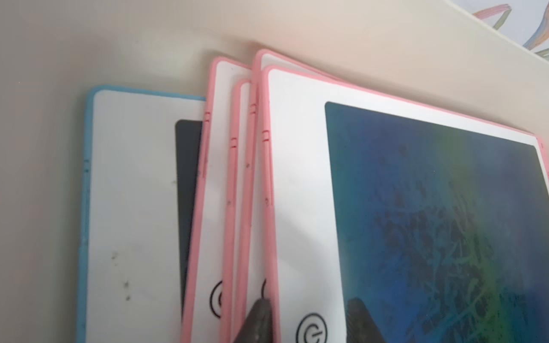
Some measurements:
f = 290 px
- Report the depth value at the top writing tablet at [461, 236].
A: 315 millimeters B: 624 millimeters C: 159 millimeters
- C
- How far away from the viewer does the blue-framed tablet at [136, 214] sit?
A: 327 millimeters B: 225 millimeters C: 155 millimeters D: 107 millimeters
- D
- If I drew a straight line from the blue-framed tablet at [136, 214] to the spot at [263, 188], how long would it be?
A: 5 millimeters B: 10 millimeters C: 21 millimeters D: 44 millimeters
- D
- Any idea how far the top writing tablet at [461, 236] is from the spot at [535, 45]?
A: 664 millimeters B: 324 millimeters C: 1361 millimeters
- B
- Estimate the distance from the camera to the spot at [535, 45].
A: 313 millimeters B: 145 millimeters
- A
